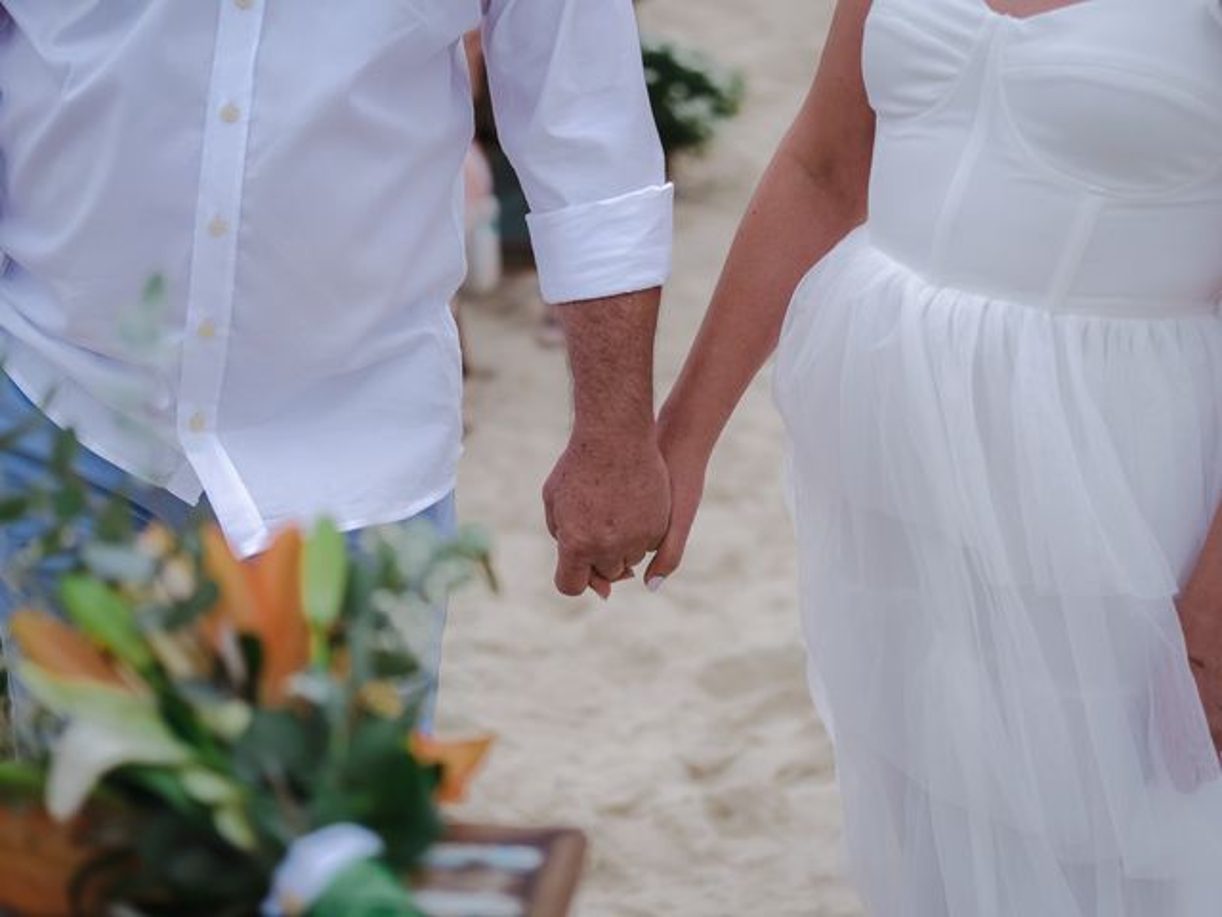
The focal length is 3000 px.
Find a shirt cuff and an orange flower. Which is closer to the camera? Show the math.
Shirt cuff: at (604, 245), depth ~ 243.9 cm
Orange flower: at (262, 604), depth ~ 170.0 cm
Comparison: 170.0 < 243.9
Closer: orange flower
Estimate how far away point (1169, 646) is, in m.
2.231
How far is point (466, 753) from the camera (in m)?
1.712
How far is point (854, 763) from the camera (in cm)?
248.5
